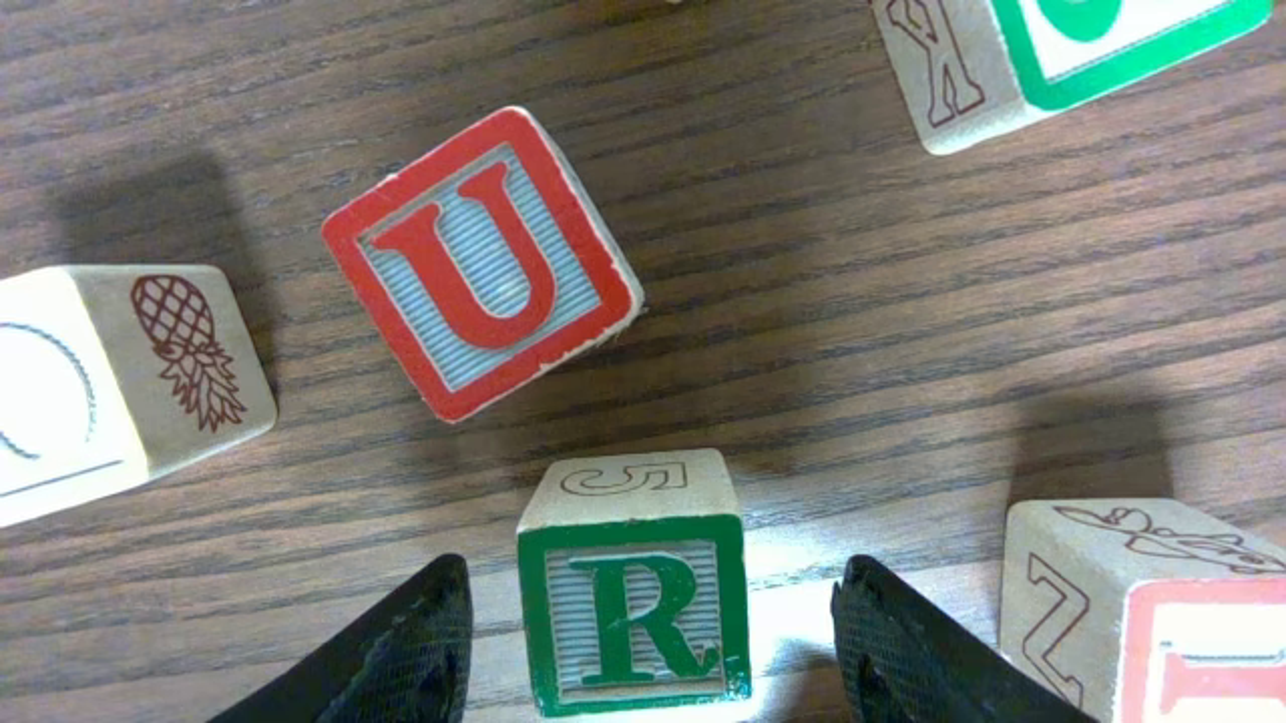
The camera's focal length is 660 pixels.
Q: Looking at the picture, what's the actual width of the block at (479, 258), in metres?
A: ~0.030 metres.
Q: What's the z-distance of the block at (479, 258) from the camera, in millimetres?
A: ~79 millimetres.
